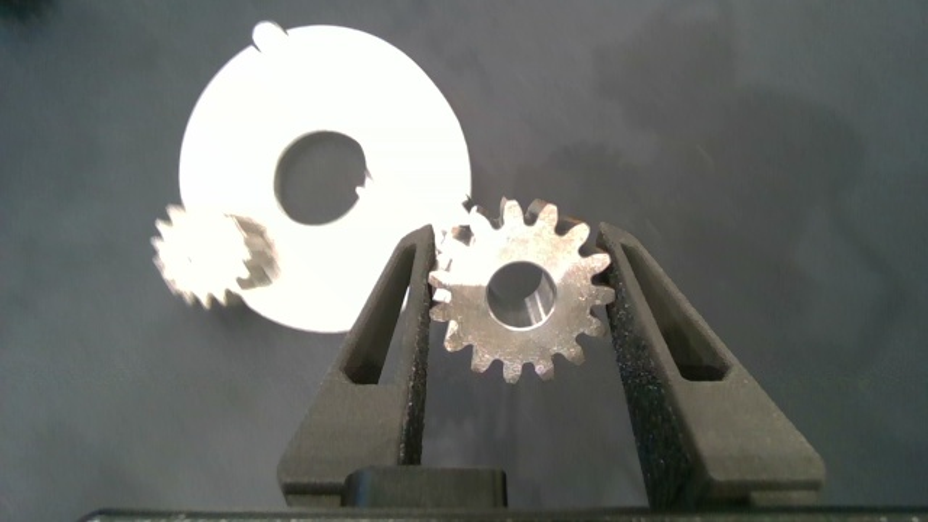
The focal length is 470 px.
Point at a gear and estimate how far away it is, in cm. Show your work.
Location: (516, 331)
Endpoints: (518, 203), (525, 362)
Size in pixels = sqrt((525 - 518)**2 + (362 - 203)**2) = 159 px
Actual size ~ 3.6 cm
Distance from the camera = focal length * actual size / size in pixels = 470 * 3.6 / 159 = 10.6 cm
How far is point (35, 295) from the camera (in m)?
0.245
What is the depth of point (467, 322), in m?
0.104
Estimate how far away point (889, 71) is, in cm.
20.5
